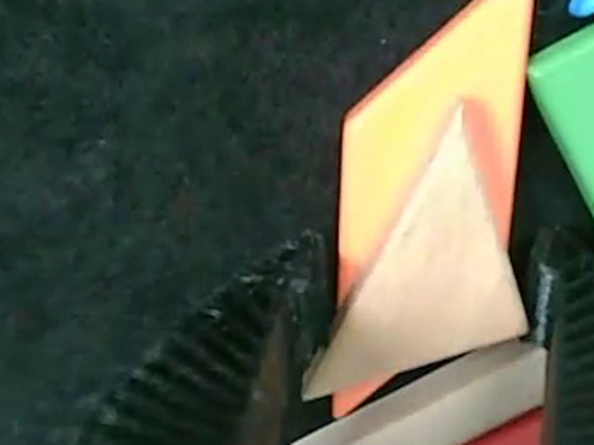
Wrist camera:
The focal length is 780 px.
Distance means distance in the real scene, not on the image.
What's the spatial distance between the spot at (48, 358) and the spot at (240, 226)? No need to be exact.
About 4 centimetres, straight-line.
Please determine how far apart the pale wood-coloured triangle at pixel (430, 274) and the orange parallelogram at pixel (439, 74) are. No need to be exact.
approx 3 centimetres
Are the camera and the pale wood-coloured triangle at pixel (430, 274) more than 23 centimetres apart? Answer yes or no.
No
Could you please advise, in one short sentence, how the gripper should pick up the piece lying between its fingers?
Close the fingers gently on its sides and lift it slowly so the pieces around it aren't disturbed.
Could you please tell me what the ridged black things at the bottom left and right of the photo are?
The gripper's fingers
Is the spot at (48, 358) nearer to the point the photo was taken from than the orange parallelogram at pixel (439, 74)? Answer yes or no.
No
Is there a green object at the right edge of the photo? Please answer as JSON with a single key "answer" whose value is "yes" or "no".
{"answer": "yes"}
